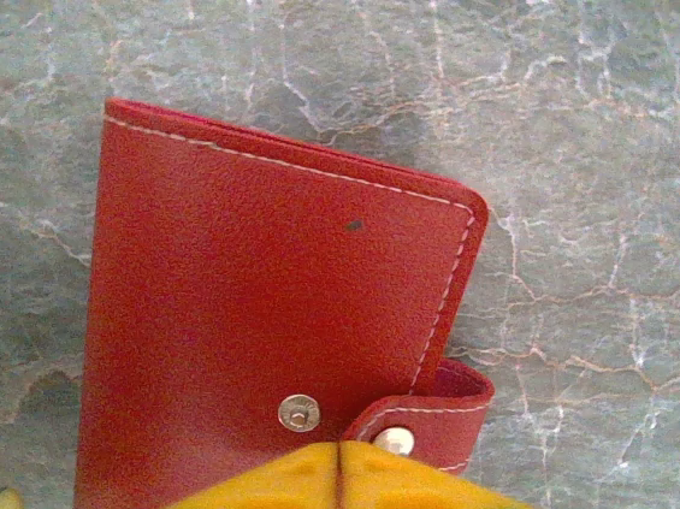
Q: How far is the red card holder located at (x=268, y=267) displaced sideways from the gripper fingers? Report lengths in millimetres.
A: 13 left
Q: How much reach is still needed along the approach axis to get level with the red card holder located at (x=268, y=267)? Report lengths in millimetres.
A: 12
